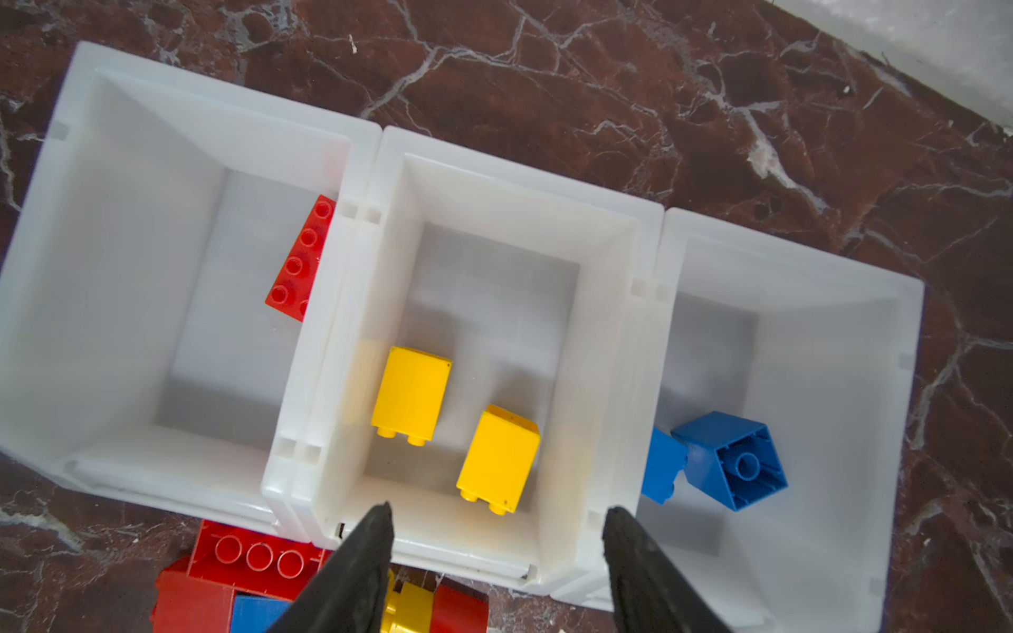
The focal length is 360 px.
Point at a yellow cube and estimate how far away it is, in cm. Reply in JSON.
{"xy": [504, 444], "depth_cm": 18.2}
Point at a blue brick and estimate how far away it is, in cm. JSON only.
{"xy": [255, 612], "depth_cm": 18.9}
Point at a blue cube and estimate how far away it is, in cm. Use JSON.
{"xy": [733, 464], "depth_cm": 18.3}
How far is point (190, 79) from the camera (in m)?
0.141
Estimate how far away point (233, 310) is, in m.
0.210
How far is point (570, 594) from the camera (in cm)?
16.7
